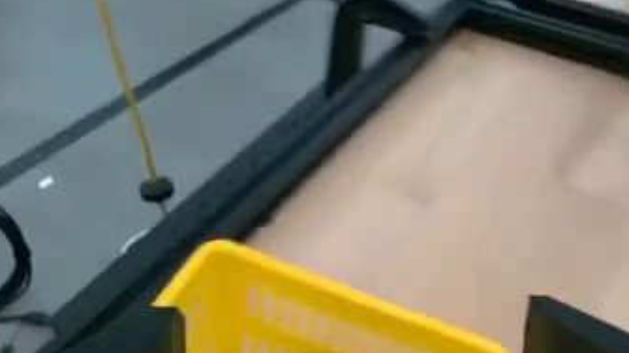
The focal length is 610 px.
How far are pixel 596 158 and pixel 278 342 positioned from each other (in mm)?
250

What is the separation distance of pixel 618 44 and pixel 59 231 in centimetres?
128.0

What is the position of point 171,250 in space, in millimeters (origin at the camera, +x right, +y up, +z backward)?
(-63, -33, -267)

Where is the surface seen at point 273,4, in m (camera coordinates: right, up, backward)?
(-0.169, 0.687, -2.479)

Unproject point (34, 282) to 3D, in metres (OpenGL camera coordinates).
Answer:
(-0.609, -0.231, -1.289)

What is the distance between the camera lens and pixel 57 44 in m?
2.100

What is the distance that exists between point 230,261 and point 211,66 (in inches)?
75.44

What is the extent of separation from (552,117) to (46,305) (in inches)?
45.04

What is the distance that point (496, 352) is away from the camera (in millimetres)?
190

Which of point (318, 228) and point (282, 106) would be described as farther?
point (282, 106)

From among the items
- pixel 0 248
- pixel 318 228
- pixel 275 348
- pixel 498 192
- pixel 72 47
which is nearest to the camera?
pixel 275 348

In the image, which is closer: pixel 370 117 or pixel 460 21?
pixel 370 117

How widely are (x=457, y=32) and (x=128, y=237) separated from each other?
3.609ft

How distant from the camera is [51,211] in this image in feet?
4.787

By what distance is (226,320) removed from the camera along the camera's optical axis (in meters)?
0.225

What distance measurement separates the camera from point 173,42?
2178mm

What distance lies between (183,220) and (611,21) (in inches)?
15.24

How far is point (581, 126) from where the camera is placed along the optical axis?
0.401 meters

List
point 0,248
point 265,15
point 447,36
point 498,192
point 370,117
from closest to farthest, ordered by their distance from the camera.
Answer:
1. point 498,192
2. point 370,117
3. point 447,36
4. point 0,248
5. point 265,15

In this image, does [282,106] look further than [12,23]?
No

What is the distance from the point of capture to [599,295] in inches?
11.34

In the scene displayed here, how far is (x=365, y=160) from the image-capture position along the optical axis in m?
0.357

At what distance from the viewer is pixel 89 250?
1368 mm
